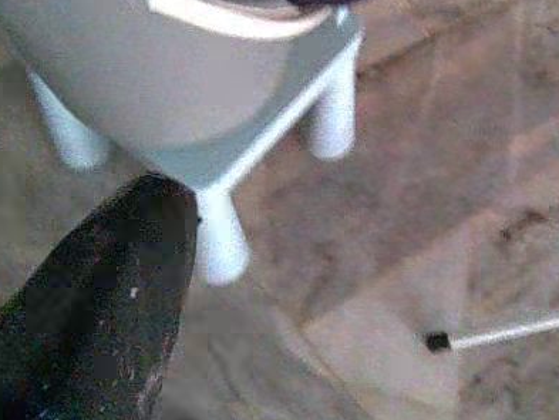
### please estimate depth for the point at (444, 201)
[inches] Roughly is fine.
Around 36 inches.

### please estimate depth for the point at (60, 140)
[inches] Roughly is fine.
Around 33 inches.

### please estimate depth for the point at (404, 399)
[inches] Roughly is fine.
Around 32 inches.

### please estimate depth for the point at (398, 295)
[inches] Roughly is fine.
Around 34 inches.

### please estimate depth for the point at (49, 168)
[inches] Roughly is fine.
Around 35 inches.

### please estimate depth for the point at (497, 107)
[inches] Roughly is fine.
Around 38 inches.

